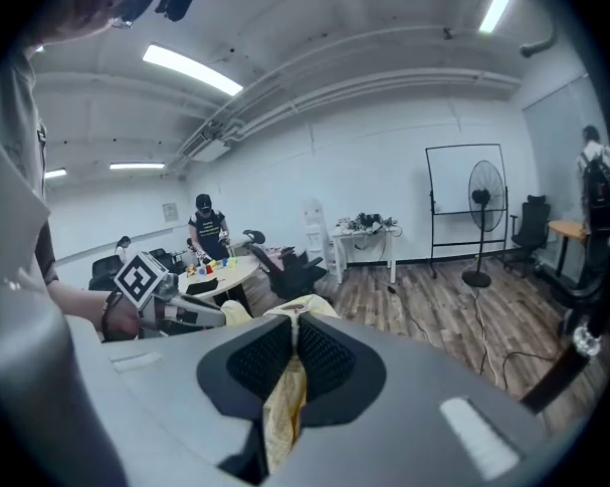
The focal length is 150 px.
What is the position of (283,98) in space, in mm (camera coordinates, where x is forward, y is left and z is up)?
(1925, 338, 2428)

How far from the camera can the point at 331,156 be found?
7.269 ft

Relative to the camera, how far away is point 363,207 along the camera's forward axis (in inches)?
88.96

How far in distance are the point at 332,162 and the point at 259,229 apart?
1.95 m

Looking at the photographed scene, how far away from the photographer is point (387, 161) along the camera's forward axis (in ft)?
6.32

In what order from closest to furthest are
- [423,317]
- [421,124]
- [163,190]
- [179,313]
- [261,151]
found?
[179,313] < [423,317] < [421,124] < [261,151] < [163,190]

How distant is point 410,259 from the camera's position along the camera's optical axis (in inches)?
85.57

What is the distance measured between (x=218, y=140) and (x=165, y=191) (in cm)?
263.3

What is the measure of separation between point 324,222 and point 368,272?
1.09 m

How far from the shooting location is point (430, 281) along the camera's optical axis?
1.62 meters

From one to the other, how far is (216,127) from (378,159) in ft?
9.40

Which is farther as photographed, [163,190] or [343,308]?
[163,190]

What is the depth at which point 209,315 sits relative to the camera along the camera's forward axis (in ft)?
0.65

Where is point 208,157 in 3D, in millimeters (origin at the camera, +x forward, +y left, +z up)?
(2726, 2142, 1918)

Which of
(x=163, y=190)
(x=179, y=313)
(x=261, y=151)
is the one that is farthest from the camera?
(x=163, y=190)

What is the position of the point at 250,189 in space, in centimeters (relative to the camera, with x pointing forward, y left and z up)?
(295.6, 113.7, 113.8)

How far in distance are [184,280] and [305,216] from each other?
191.1 cm

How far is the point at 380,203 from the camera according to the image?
7.029ft

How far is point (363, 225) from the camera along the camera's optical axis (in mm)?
1787

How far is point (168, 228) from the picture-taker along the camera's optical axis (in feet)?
11.12

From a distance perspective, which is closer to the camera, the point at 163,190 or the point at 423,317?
the point at 423,317

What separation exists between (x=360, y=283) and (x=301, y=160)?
2.20 metres
